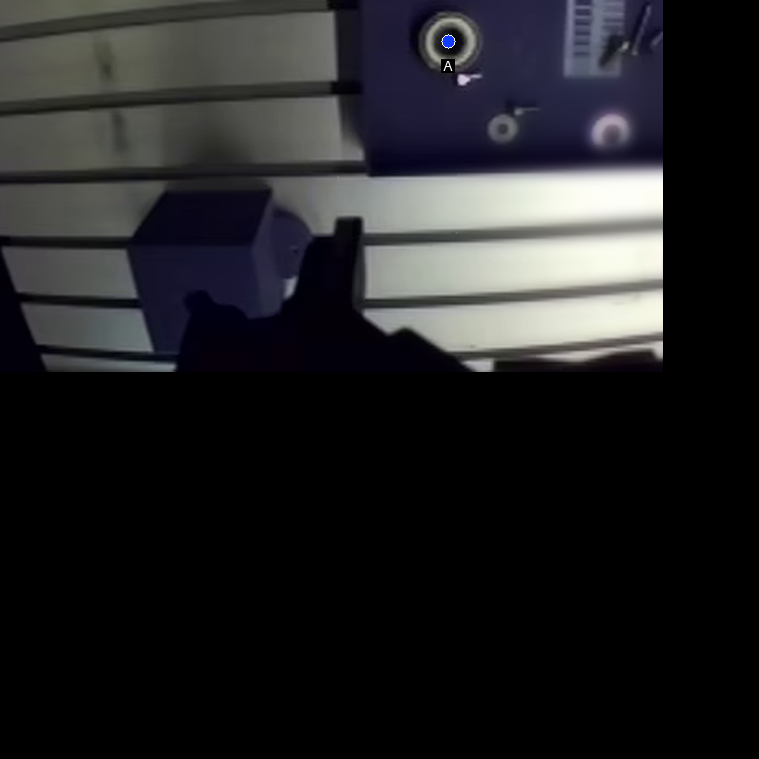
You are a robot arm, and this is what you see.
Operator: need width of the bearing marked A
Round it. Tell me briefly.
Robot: Measured across, the bearing marked A comes to 3 centimeters.
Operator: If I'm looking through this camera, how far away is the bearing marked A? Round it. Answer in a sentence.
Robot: The image puts the bearing marked A at a depth of 35 centimeters.
